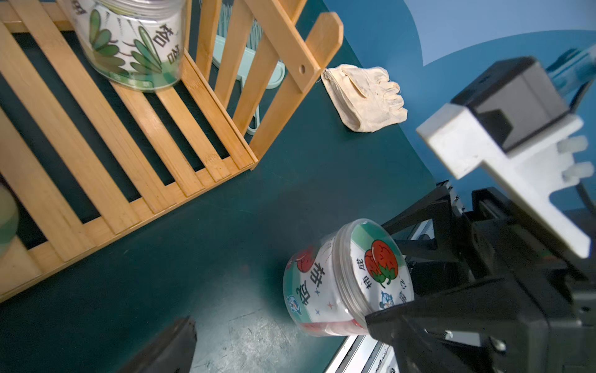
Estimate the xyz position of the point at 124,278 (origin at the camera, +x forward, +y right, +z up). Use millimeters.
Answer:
(172, -140, -58)

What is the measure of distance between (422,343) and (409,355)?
0.013 m

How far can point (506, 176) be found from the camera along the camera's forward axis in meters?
0.096

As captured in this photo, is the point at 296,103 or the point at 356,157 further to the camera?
the point at 356,157

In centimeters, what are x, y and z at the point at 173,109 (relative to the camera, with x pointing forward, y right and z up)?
(21.2, -12.3, 8.9)

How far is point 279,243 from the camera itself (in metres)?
0.248

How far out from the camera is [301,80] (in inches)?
5.85

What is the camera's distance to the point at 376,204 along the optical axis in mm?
355

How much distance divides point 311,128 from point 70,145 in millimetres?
269

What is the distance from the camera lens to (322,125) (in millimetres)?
345

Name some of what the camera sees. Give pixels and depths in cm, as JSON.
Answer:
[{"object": "seed container", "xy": [325, 287], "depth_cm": 16.1}, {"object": "shelf", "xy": [128, 161], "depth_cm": 17.9}]

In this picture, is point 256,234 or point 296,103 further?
point 256,234

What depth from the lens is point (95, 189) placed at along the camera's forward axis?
0.163 m

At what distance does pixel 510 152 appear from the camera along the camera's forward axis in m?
0.092

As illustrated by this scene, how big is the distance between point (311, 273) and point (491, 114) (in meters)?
0.143

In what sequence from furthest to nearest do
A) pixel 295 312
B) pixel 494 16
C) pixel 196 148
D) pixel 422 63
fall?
pixel 422 63
pixel 494 16
pixel 196 148
pixel 295 312

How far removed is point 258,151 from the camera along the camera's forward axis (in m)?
0.236

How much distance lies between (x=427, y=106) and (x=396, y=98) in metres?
0.071
